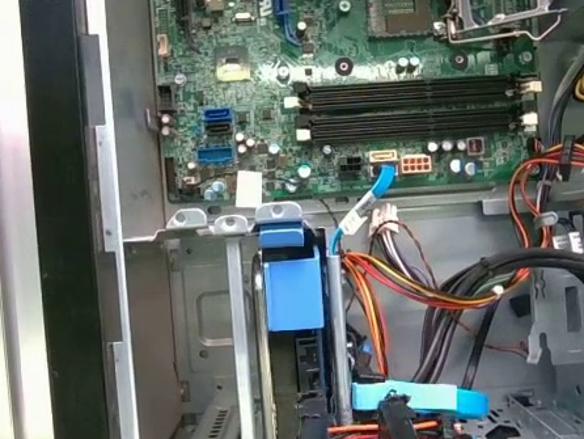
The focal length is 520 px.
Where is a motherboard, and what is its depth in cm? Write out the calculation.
Location: (330, 47)
Edge pixels: (156, 57), (533, 57)
Size in the image = 533 − 156 = 377 px
True size ≈ 24.5 cm
Distance = focal length × true size ÷ size in the image = 520 × 24.5 ÷ 377 = 33.8 cm
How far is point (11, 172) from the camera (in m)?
0.349
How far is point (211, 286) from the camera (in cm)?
34.8
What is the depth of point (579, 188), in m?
0.307
